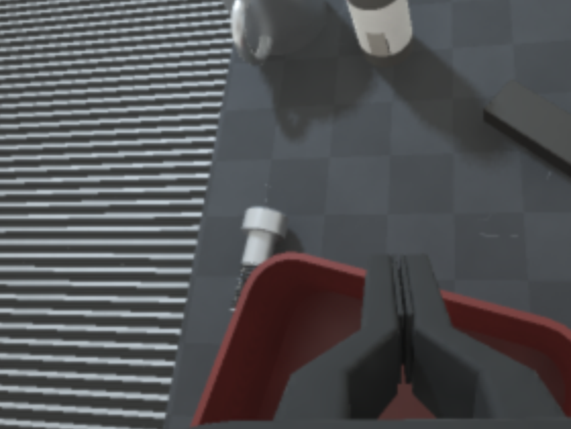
Input: Calculate the distance from the bolt at 260,242 to the block at 541,127.
Output: Taking depth into account, the bolt at 260,242 and the block at 541,127 are 207 mm apart.
Input: Calculate the distance from the surface at 156,256 to the surface at 184,27.
Output: Taking depth into account, the surface at 156,256 and the surface at 184,27 are 624 mm apart.
Input: Calculate the distance from the surface at 52,362 to the surface at 39,76.
Output: Taking depth into account, the surface at 52,362 and the surface at 39,76 are 773 mm apart.
Input: Calculate the distance from the surface at 202,268 to the surface at 421,409.
Output: Taking depth into account, the surface at 202,268 and the surface at 421,409 are 182 mm apart.
Input: Estimate depth: the block at 541,127.
Output: Seen from the camera, the block at 541,127 lies at a depth of 364 mm.
